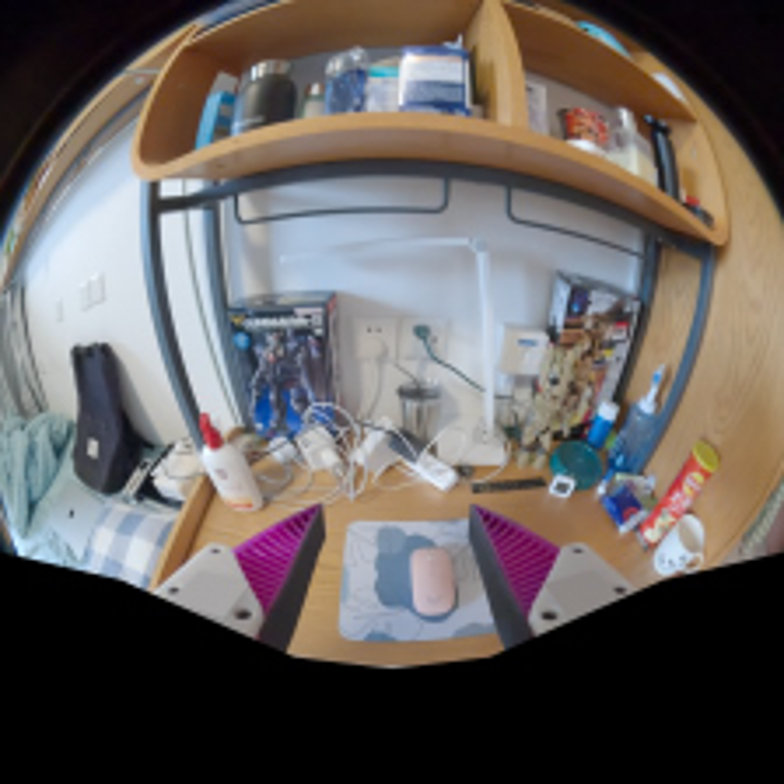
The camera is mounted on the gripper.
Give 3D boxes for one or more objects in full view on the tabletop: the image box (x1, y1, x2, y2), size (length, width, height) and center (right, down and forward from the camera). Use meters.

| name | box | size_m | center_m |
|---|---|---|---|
| white bottle with red cap | [200, 413, 266, 511] | [0.079, 0.033, 0.170] | [-0.262, 0.144, 0.448] |
| white power strip | [410, 452, 458, 490] | [0.087, 0.033, 0.046] | [0.076, 0.156, 0.541] |

